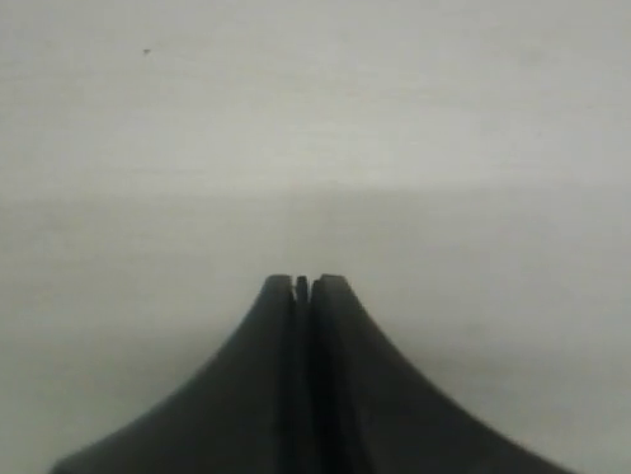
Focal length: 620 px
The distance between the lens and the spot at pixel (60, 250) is 10.6 in.
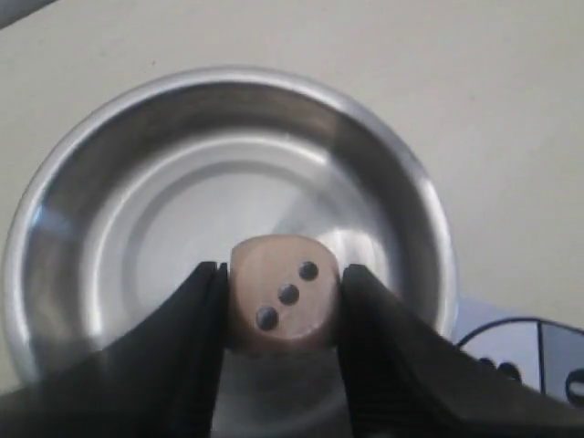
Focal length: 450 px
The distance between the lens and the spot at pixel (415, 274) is 7.9 in.
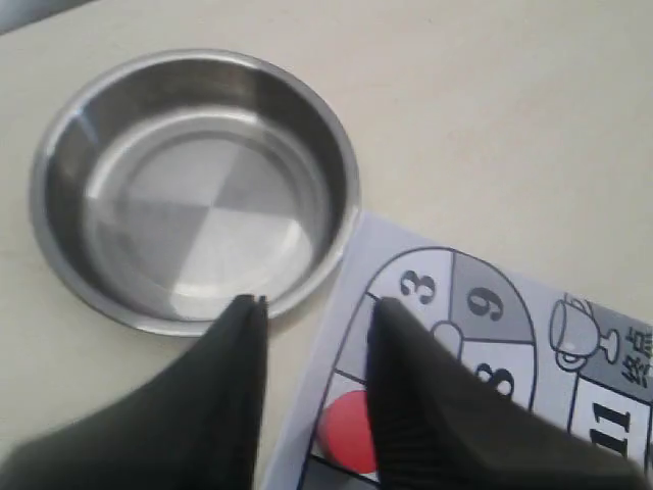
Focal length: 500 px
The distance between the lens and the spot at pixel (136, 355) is 11.1 in.
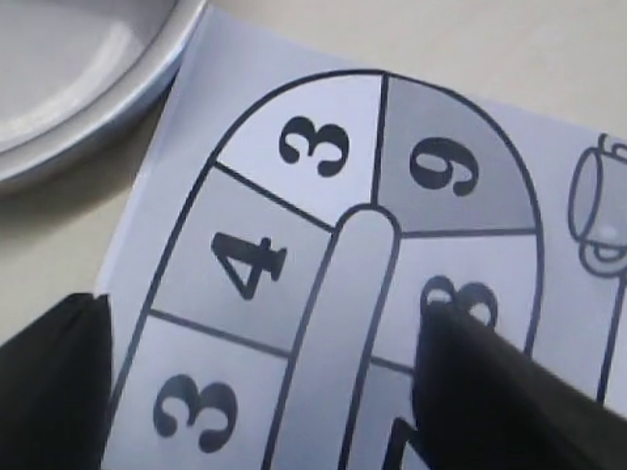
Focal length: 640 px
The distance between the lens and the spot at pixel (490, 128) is 8.4 in.
